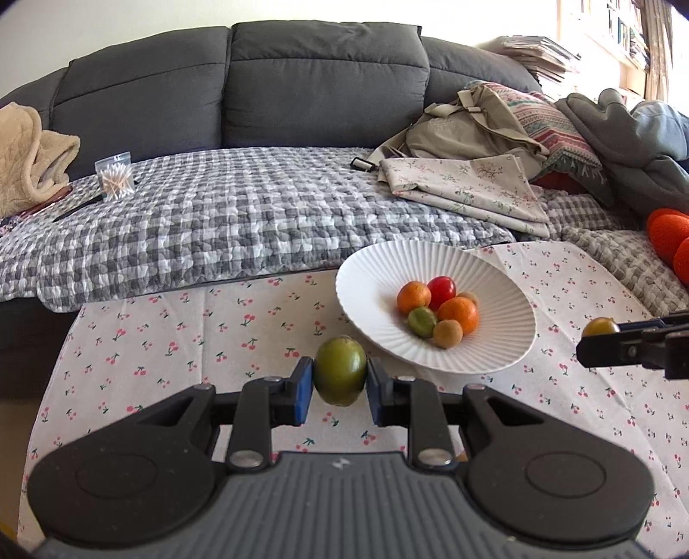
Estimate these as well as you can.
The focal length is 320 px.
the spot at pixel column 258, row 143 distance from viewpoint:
30 inches
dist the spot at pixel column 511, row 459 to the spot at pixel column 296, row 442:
8 inches
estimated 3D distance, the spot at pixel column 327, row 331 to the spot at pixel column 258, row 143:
26 inches
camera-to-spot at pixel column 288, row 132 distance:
30 inches
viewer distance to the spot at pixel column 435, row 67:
32 inches
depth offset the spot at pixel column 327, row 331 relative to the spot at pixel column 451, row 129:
-15 inches
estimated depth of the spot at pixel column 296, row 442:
9 inches
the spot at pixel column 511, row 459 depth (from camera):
2 inches
